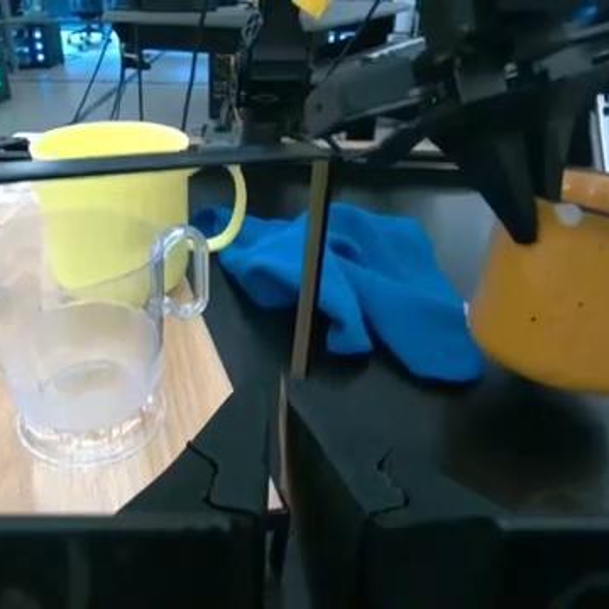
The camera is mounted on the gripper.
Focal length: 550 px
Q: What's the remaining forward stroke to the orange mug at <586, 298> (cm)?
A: Still 15.2 centimeters.
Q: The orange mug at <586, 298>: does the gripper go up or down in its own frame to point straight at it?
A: Shift down.
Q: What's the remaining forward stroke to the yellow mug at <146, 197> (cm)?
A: Still 20.0 centimeters.
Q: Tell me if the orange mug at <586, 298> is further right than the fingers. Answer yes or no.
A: Yes
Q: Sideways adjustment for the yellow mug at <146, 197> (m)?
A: 0.053 meters left, approximately.
